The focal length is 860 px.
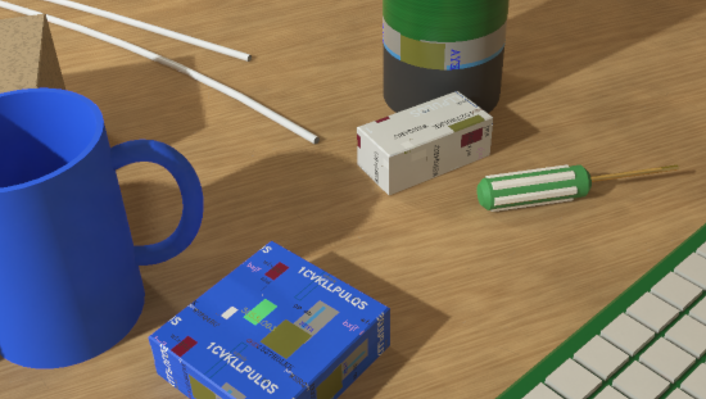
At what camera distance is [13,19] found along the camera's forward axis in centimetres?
50.4

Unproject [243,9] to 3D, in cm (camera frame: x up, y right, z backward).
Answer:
(14.9, -8.6, -66.4)

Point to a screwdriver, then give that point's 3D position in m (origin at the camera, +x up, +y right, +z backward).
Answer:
[544,185], at (0.008, 0.102, -0.462)

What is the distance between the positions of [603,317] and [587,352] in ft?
0.085

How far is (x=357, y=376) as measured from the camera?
1.255 feet

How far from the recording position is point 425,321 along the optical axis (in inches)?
16.12

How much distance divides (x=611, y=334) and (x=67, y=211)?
237mm

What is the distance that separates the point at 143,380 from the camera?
385 mm

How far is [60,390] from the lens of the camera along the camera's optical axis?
38.1cm

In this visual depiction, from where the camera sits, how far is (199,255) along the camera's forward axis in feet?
1.467

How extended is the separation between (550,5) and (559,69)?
9.4cm

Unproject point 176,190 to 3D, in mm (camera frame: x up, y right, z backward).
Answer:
(5, -102, -490)

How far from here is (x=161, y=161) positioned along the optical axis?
0.375 meters

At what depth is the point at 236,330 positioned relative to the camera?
0.372 metres

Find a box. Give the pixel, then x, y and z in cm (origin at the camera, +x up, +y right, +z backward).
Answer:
(424,141), at (3.2, 3.9, -47.3)
